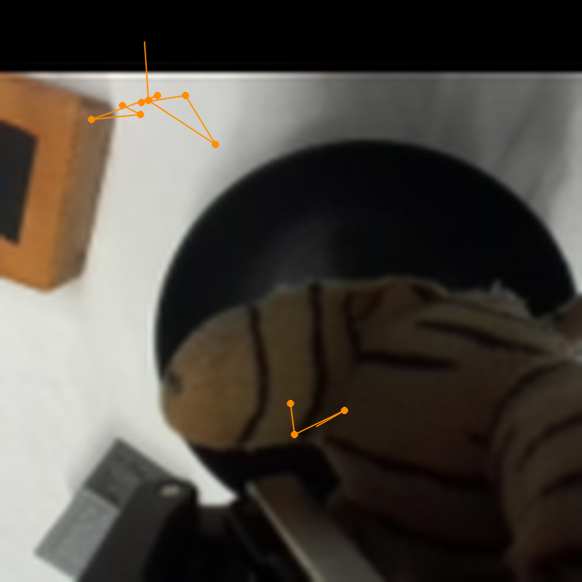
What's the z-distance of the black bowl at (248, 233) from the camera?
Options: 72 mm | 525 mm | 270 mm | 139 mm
270 mm
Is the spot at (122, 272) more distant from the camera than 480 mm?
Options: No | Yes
No
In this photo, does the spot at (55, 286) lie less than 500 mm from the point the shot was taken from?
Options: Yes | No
Yes
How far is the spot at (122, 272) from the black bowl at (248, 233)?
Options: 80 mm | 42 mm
80 mm
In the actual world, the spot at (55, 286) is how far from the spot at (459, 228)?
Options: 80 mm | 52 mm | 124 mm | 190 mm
190 mm
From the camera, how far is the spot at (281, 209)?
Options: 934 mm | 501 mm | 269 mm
269 mm
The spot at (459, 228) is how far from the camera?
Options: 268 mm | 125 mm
268 mm
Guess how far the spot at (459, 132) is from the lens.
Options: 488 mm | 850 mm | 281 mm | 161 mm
281 mm
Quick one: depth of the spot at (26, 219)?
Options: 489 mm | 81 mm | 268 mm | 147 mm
268 mm
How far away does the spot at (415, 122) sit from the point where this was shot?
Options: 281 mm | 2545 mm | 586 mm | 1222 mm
281 mm
